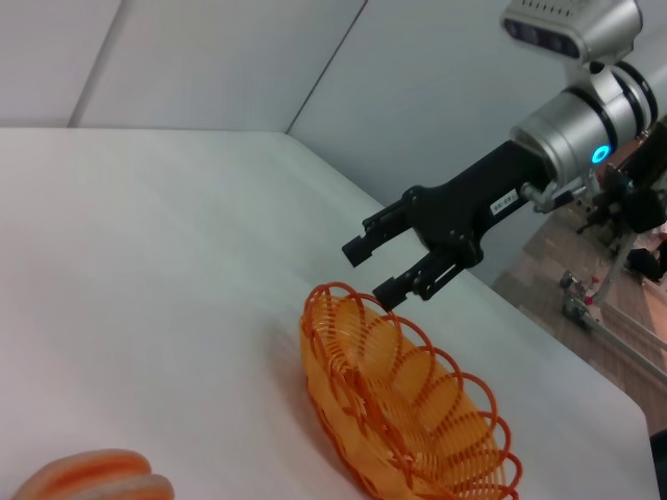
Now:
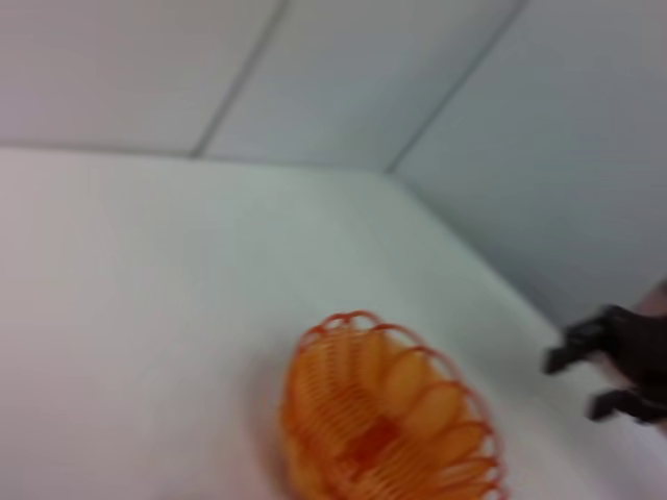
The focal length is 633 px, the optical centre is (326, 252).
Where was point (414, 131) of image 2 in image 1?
[303, 90]
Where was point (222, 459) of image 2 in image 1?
[121, 417]
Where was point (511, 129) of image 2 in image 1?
[396, 78]
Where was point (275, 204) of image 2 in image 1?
[163, 172]
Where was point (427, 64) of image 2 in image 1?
[304, 18]
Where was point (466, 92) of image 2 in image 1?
[348, 45]
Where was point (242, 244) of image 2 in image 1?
[128, 211]
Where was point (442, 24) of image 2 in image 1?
out of view
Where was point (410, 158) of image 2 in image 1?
[303, 119]
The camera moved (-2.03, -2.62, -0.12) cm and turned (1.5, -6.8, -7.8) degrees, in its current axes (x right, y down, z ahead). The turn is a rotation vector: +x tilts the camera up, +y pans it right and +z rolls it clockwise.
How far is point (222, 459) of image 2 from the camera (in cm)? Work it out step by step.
Match in image 1: (121, 417)
Lens distortion: small
Corrected for the turn = (121, 417) rotated by (-1.5, 6.8, 7.8) degrees = (179, 405)
Disparity in y = 405 - 459 = -54 px
Pixels from centre = 405 - 252 = 153 px
Depth = (focal length * move down - pixels from centre * move ahead) / disparity = (633 * (-2.62) - 153 * (-0.12)) / (-54) = (-1658.46 - (-18.36)) / (-54) = -1640.1 / (-54) = 30.4 cm
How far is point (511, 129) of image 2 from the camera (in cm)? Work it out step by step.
Match in image 1: (396, 78)
Lens distortion: small
Corrected for the turn = (396, 78) rotated by (-1.5, 6.8, 7.8) degrees = (495, 108)
Disparity in y = 108 - 129 = -21 px
Pixels from centre = 108 - 252 = -144 px
Depth = (focal length * move down - pixels from centre * move ahead) / disparity = (633 * (-2.62) - (-144) * (-0.12)) / (-21) = (-1658.46 - 17.28) / (-21) = -1675.74 / (-21) = 79.8 cm
